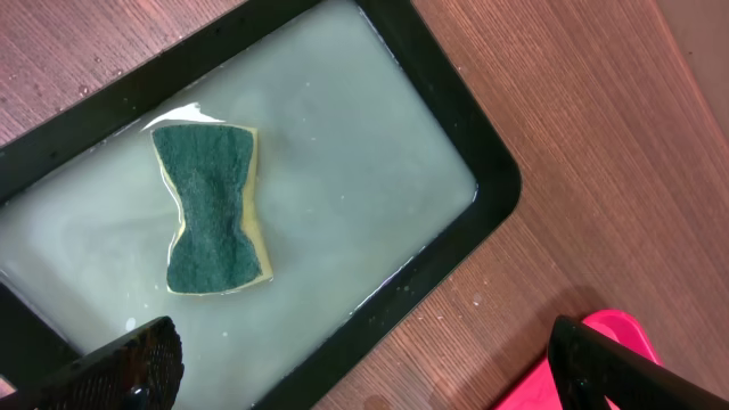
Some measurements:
Please report the distance between the fingertips and the dark tray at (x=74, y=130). (in cm)
17.5 cm
Does aligning the hand with the sponge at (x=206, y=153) involve moving right? (yes/no)
no
how far in front of the tool tip is the sponge, along the approach
(in cm)
11.1 cm
in gripper frame, up/down to the sponge in cm?
up by 1.3 cm
